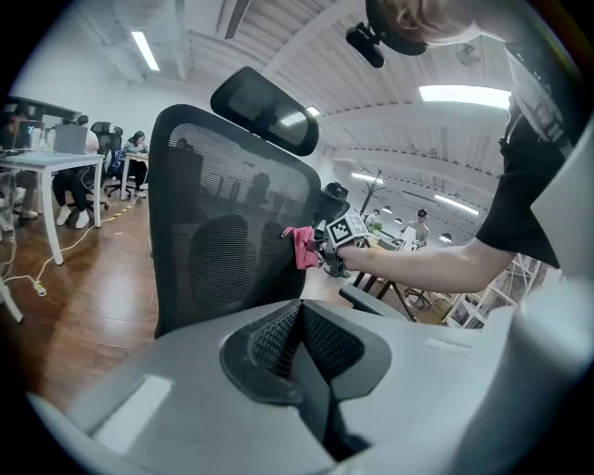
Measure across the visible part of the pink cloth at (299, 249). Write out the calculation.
Actual size ≈ 13.6 cm
Edges: (296, 228), (303, 269)
Size in pixels = √((303 − 296)² + (269 − 228)²) = 42 px
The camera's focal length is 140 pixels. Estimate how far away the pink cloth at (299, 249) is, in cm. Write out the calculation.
Depth = focal length × actual size ÷ size in pixels = 140 × 13.6 ÷ 42 = 45.3 cm
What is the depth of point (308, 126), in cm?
37.9
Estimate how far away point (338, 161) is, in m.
4.471
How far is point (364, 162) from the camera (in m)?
3.671
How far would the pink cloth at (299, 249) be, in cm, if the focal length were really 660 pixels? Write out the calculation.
Depth = focal length × actual size ÷ size in pixels = 660 × 13.6 ÷ 42 = 213.7 cm
